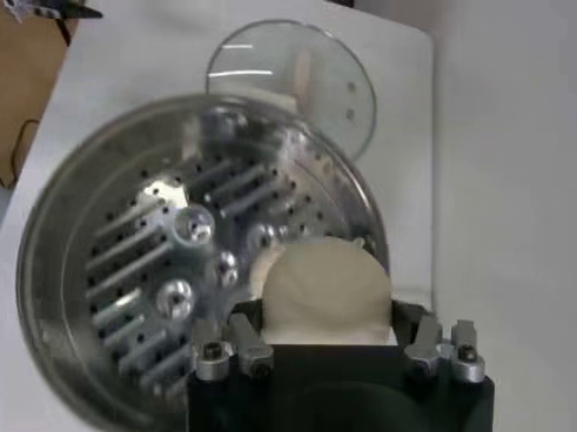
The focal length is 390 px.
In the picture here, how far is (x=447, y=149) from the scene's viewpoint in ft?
2.088

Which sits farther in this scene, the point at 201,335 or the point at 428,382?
the point at 201,335

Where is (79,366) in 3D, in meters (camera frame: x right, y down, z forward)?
(-0.175, 0.127, 0.329)

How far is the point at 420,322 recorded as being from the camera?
0.610 feet

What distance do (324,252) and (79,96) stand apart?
0.509 meters

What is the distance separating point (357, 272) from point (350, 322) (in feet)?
0.093

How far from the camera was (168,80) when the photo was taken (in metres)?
0.602

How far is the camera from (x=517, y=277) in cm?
42.5

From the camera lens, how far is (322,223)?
1.381 feet

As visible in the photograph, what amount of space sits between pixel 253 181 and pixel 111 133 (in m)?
0.145

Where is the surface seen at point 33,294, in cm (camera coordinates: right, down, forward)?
(-19.0, 5.8, 29.4)

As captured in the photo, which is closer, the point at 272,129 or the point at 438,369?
the point at 438,369

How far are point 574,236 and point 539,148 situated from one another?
120 millimetres

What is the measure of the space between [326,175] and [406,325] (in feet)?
0.743

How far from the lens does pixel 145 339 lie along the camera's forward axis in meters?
0.357

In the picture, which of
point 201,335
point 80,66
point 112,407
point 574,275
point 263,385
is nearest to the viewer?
point 263,385

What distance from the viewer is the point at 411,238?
1.984 ft

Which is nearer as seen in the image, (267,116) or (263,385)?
(263,385)

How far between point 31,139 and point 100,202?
3.776 ft

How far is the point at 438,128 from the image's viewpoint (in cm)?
67.3

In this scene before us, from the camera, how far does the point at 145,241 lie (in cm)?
38.3

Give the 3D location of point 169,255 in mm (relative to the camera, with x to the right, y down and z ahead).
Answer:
(-116, 39, 383)

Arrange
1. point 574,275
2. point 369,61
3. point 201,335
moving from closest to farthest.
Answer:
point 201,335 < point 574,275 < point 369,61
